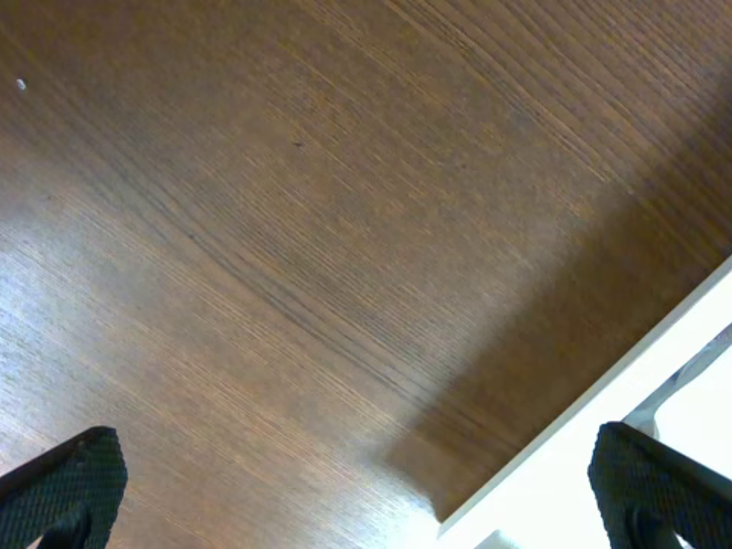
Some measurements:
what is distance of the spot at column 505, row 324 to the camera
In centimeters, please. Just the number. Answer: 27.6
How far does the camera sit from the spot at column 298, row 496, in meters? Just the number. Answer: 0.325
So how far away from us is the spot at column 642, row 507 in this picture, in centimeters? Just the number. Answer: 8.1
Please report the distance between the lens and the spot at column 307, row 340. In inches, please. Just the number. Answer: 11.4
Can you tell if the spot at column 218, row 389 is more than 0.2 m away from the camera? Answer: yes
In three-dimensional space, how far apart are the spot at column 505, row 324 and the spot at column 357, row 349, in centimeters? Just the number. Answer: 8.5
